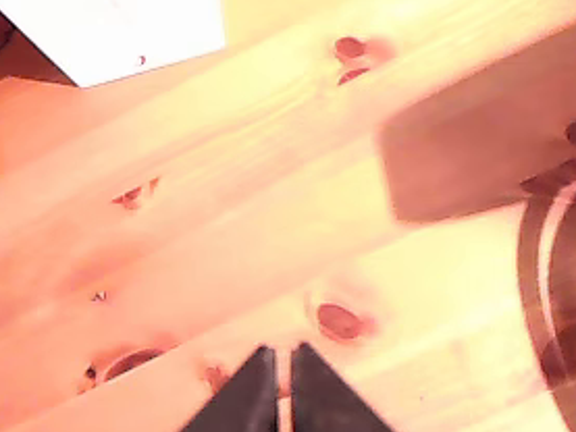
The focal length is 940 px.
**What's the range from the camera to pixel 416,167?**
In camera coordinates, pixel 416,167 has a depth of 47.2 centimetres.

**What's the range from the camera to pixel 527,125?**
In camera coordinates, pixel 527,125 has a depth of 46.6 centimetres.

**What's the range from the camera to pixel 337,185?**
In camera coordinates, pixel 337,185 has a depth of 47.9 centimetres.

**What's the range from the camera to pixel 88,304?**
In camera coordinates, pixel 88,304 has a depth of 49.1 centimetres.

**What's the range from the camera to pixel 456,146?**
In camera coordinates, pixel 456,146 has a depth of 47.1 centimetres.

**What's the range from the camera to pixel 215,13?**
In camera coordinates, pixel 215,13 has a depth of 49.6 centimetres.

